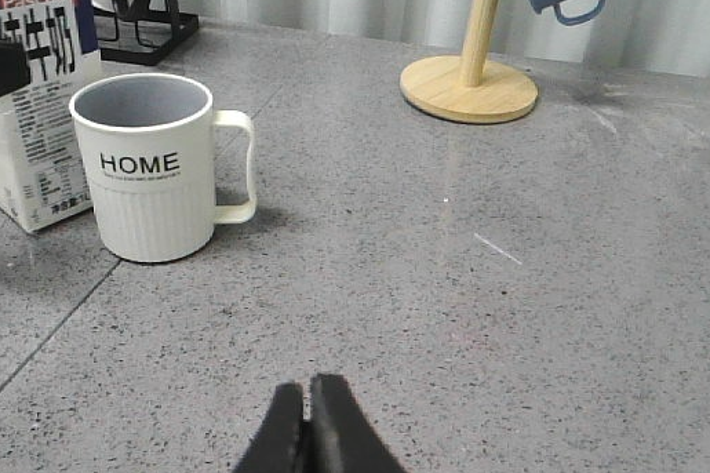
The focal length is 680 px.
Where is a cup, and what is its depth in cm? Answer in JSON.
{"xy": [157, 144], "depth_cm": 38.0}
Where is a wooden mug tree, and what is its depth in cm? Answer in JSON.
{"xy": [463, 88], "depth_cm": 63.1}
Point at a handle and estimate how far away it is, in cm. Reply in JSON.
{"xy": [240, 213], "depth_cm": 45.5}
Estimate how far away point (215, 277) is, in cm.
42.1
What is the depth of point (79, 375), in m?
0.355
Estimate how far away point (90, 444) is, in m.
0.321
